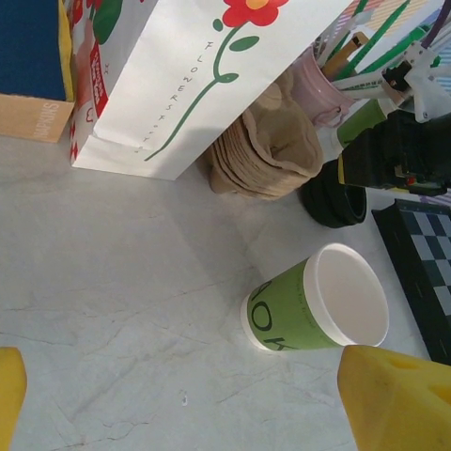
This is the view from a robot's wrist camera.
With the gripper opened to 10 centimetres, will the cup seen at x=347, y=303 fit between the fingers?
yes
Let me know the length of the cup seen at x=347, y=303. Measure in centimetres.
Somewhere around 12.4 centimetres.
